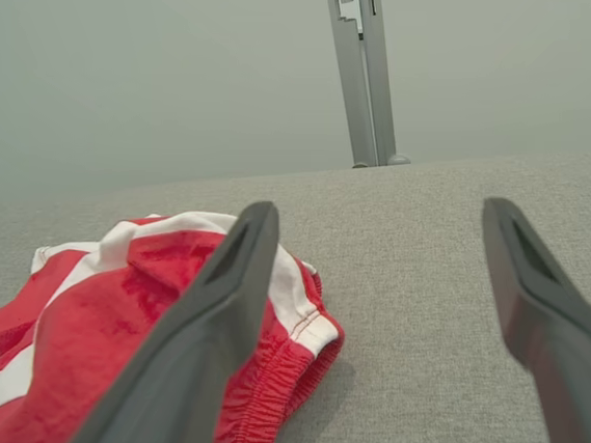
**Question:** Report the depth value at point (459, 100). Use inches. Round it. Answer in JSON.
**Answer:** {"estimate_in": 24}

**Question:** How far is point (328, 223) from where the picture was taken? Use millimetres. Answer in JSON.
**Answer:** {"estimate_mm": 413}

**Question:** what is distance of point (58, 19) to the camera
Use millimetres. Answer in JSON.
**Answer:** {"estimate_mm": 713}

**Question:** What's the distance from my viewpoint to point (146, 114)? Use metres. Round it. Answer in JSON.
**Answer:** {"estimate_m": 0.75}

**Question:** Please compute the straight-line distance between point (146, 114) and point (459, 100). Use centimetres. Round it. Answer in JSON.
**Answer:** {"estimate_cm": 44}

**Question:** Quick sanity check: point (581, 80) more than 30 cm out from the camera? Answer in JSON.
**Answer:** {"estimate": true}

